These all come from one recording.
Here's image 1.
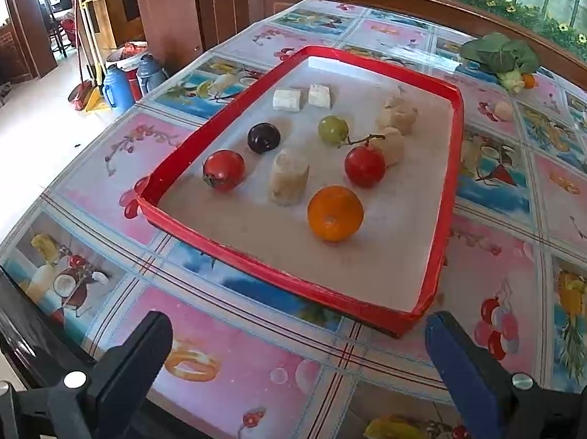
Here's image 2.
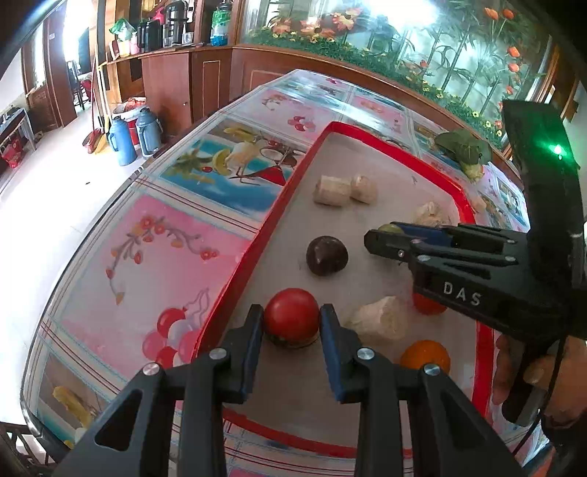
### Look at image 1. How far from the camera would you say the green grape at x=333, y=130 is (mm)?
It's 255 mm away.

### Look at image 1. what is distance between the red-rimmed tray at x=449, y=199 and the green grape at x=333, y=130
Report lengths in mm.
Looks like 113 mm.

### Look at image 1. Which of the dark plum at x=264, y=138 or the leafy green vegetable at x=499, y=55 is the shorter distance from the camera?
The dark plum, by the look of it.

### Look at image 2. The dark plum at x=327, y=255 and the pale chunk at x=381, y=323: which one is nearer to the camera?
The nearer one is the pale chunk.

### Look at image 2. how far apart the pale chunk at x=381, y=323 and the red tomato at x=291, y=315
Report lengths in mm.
47 mm or so.

